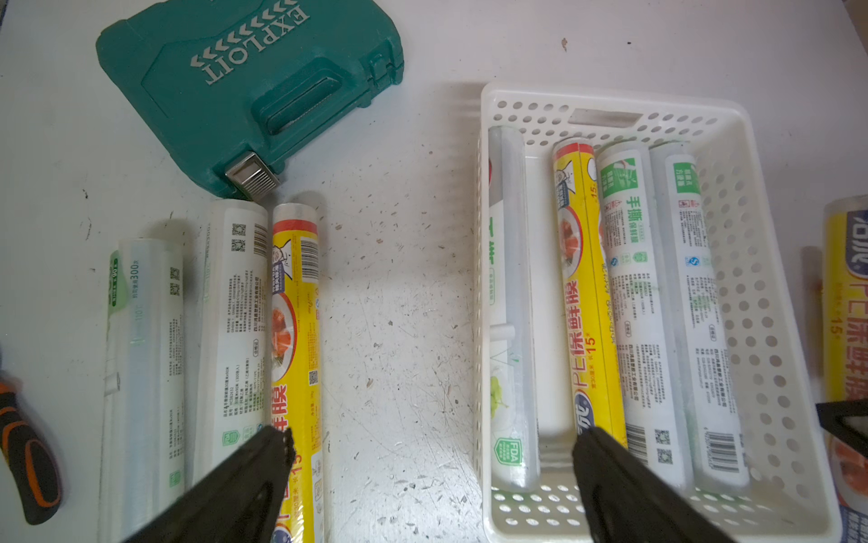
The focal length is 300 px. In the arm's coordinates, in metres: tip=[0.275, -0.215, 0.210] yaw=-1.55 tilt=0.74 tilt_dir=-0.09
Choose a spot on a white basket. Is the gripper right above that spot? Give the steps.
White basket: pixel (788, 510)
Going straight down, the gripper lands at: (412, 385)
Gap right in the image ≈ 0.281 m
Gap up in the image ≈ -0.081 m
Image right, in the arm's axes = (cos(yaw), sin(yaw)) = (cos(-1.55), sin(-1.55)) = (0.021, -1.000)
Image up, in the arm's axes = (-sin(yaw), cos(yaw)) = (1.000, 0.021)
Move = gap right × image right + gap up × image up = 0.281 × (0.021, -1.000) + (-0.081) × (1.000, 0.021) = (-0.075, -0.283) m
New position = tip + move = (0.275, -0.215) + (-0.075, -0.283) = (0.200, -0.498) m
Distance to move = √((-0.075)² + (-0.283)²) = 0.293 m
Lined up (within 0.02 m)? 0.293 ≥ 0.02, so no
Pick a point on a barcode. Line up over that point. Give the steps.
Barcode: pixel (719, 442)
Going straight down, the gripper lands at: (412, 385)
Gap right in the image ≈ 0.254 m
Gap up in the image ≈ -0.041 m
Image right, in the arm's axes = (cos(yaw), sin(yaw)) = (cos(-1.55), sin(-1.55)) = (0.021, -1.000)
Image up, in the arm's axes = (-sin(yaw), cos(yaw)) = (1.000, 0.021)
Move = gap right × image right + gap up × image up = 0.254 × (0.021, -1.000) + (-0.041) × (1.000, 0.021) = (-0.036, -0.255) m
New position = tip + move = (0.275, -0.215) + (-0.036, -0.255) = (0.239, -0.470) m
Distance to move = √((-0.036)² + (-0.255)²) = 0.258 m
Lined up already (within 0.02 m)? 0.258 ≥ 0.02, so no
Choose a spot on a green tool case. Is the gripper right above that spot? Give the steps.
Green tool case: pixel (239, 76)
Going straight down, the gripper lands at: (412, 385)
Gap right in the image ≈ -0.169 m
Gap up in the image ≈ 0.265 m
Image right, in the arm's axes = (cos(yaw), sin(yaw)) = (cos(-1.55), sin(-1.55)) = (0.021, -1.000)
Image up, in the arm's axes = (-sin(yaw), cos(yaw)) = (1.000, 0.021)
Move = gap right × image right + gap up × image up = -0.169 × (0.021, -1.000) + 0.265 × (1.000, 0.021) = (0.261, 0.175) m
New position = tip + move = (0.275, -0.215) + (0.261, 0.175) = (0.536, -0.040) m
Distance to move = √(0.261² + 0.175²) = 0.314 m
Lined up (within 0.02 m)? 0.314 ≥ 0.02, so no
